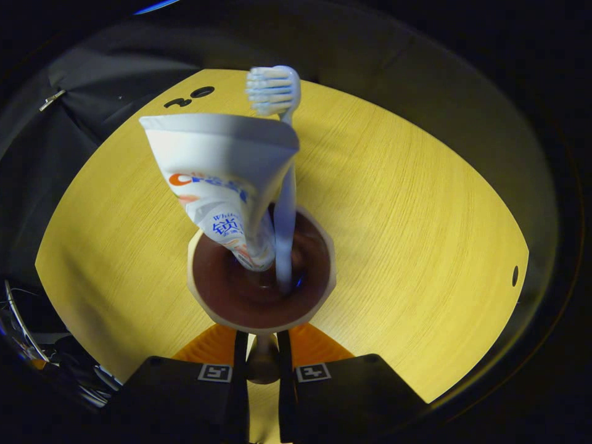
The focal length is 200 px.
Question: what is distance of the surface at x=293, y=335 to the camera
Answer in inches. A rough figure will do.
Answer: ~4 in

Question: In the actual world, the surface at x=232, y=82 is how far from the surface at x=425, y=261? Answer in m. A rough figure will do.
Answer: ~0.48 m

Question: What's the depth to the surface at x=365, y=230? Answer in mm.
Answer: ~218 mm

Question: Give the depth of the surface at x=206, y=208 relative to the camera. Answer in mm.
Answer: ~64 mm

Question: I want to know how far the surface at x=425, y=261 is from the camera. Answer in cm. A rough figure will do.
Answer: ~21 cm

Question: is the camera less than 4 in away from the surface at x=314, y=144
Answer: no

